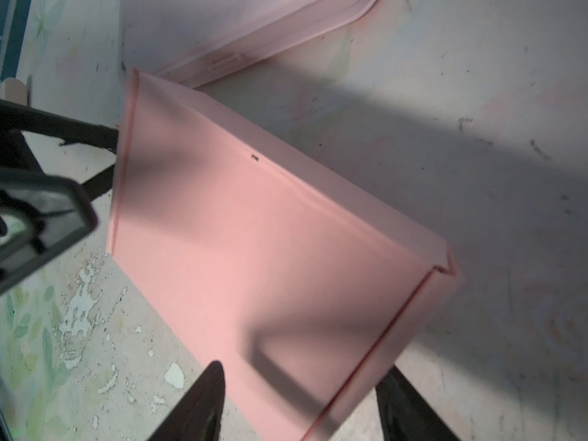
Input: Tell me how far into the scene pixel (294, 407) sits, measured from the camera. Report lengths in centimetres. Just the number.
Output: 9.3
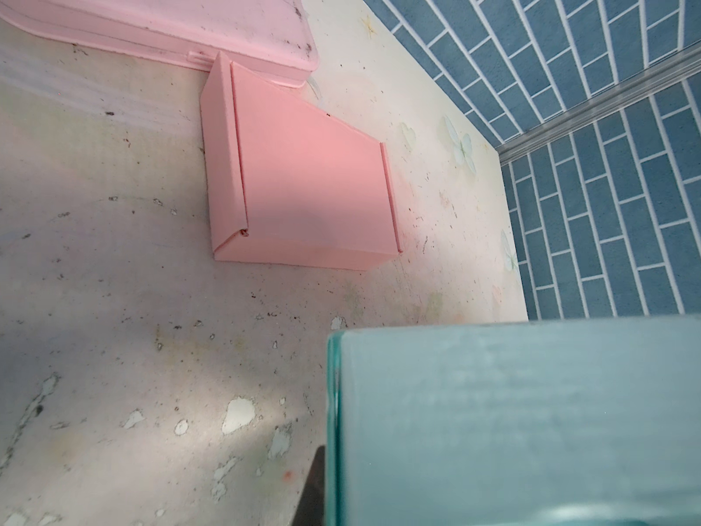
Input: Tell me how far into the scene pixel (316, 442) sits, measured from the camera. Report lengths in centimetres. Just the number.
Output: 20.5
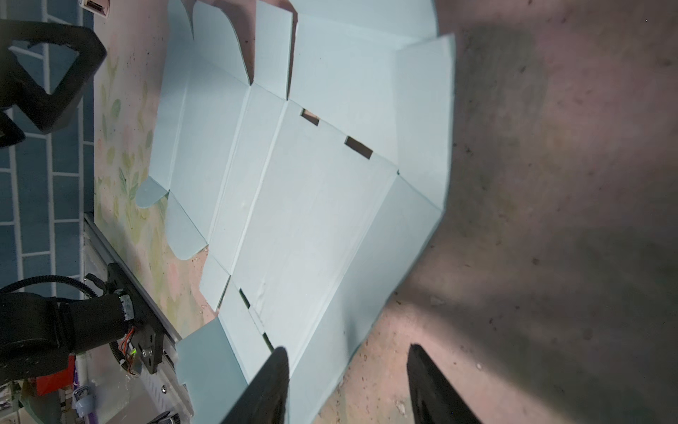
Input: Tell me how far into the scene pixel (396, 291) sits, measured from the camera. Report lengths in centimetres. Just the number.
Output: 13.0
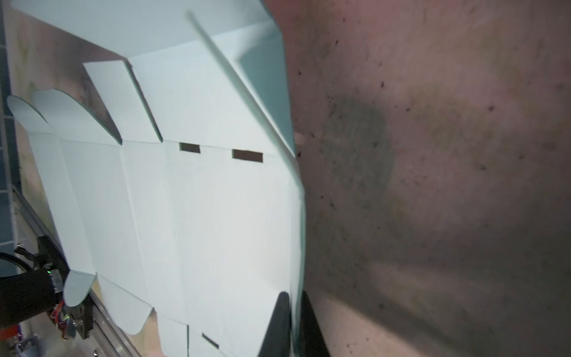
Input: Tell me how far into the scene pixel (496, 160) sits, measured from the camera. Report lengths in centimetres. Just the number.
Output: 7.2
